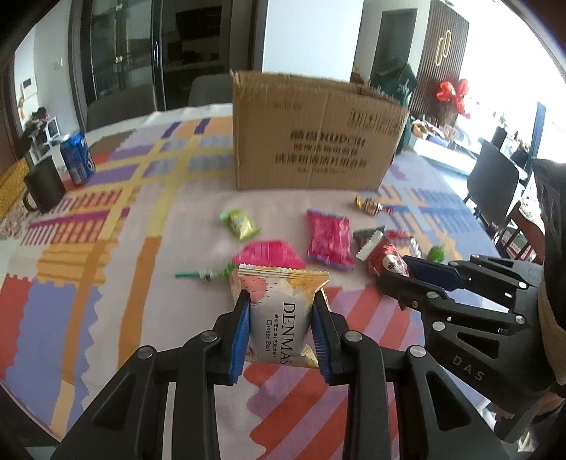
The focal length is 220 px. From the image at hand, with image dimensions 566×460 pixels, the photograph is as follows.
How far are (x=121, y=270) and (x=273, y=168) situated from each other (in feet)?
0.74

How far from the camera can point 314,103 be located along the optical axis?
20.8cm

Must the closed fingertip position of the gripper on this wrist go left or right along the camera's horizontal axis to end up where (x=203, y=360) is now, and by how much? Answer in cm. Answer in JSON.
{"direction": "left", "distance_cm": 2.6}

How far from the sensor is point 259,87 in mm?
188

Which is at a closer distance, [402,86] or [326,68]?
[402,86]

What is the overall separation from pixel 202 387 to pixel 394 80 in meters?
0.58

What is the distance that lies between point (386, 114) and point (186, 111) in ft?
2.07

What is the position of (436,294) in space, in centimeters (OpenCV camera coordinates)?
(9.8, 3.4, 10.8)

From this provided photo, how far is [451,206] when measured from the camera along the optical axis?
1.130 feet

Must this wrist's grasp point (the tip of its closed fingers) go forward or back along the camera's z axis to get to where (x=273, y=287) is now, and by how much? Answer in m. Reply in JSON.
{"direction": "back", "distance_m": 0.022}

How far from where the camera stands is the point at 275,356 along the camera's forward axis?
0.10 metres

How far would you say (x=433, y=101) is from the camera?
172.2cm

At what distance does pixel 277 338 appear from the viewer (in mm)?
97

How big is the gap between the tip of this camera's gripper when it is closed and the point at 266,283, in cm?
2.4

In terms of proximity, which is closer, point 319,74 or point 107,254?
point 107,254

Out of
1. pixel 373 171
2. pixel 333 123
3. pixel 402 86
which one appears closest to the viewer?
pixel 333 123

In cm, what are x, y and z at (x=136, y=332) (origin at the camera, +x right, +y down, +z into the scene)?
(-13.5, 8.5, 15.7)

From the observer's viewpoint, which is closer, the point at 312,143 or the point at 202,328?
the point at 202,328

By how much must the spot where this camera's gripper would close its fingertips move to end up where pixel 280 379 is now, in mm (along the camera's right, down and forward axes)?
(0, 77, 19)

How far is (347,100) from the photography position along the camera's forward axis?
0.21m

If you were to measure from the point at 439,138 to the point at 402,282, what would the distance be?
2643mm

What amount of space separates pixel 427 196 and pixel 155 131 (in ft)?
2.18

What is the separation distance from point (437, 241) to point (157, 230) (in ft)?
1.30

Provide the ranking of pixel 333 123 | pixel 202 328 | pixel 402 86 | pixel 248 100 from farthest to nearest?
pixel 402 86, pixel 333 123, pixel 248 100, pixel 202 328

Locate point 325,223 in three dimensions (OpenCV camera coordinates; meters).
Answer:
(0.053, -0.019, 0.248)

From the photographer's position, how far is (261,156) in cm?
25.7

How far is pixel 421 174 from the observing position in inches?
16.03
